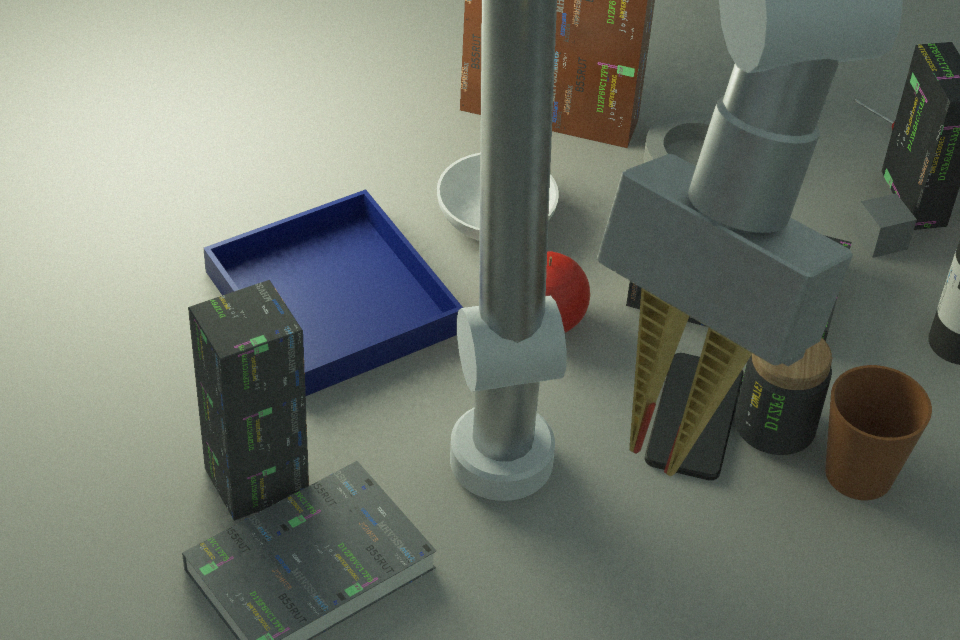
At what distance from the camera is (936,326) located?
172.9cm

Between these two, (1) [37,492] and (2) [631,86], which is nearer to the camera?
(1) [37,492]

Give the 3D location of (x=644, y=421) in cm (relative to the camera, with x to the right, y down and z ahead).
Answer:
(10.5, 6.5, 112.9)

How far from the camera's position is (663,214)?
104.4 cm

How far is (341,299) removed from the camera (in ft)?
5.750

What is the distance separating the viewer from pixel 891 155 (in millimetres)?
1898

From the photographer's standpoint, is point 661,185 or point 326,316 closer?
point 661,185

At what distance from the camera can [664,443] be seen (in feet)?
5.359

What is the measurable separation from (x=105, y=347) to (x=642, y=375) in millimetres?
742

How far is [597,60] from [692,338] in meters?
0.330

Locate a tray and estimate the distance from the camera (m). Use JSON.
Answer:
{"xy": [342, 286], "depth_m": 1.766}

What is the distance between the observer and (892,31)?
959 mm

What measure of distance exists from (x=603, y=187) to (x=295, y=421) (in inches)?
20.92

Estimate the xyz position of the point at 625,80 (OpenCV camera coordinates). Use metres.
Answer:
(0.154, -0.254, 1.875)

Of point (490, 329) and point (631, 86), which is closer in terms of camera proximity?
point (490, 329)

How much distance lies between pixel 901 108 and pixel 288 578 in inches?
32.82

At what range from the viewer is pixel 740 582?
60.52 inches

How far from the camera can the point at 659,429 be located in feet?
5.398
